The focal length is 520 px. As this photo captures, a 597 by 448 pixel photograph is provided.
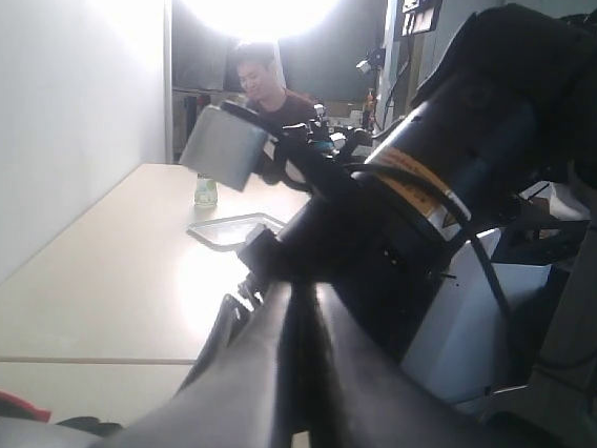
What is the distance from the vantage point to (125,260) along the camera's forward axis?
37.30 inches

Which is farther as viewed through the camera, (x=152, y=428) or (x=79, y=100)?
(x=79, y=100)

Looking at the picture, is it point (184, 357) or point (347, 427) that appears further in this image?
point (184, 357)

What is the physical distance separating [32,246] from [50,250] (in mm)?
37

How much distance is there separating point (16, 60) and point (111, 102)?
46.8 centimetres

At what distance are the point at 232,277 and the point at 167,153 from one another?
116.2cm

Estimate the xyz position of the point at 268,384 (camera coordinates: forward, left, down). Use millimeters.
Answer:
(75, 4, 23)

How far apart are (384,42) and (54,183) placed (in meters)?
0.84

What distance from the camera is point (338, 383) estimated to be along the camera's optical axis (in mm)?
76

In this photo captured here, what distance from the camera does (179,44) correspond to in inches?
114.16

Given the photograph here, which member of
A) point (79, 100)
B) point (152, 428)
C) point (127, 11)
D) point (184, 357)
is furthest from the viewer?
point (127, 11)

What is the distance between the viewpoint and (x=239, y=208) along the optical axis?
124.3 cm

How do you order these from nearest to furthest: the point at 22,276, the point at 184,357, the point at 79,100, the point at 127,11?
the point at 184,357
the point at 22,276
the point at 79,100
the point at 127,11

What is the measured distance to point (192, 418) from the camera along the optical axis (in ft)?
0.21

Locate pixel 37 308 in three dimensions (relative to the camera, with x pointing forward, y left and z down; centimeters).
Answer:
(78.9, 39.0, 12.6)

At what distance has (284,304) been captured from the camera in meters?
0.10

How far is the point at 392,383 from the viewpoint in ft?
0.25

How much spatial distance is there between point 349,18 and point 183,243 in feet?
8.66

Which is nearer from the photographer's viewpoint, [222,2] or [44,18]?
[44,18]

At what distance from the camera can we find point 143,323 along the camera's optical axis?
2.490 feet

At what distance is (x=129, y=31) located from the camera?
146.1 centimetres

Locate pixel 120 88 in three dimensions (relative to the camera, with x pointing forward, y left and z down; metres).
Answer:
(1.396, 0.479, -0.364)

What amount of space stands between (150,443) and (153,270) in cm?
89.1
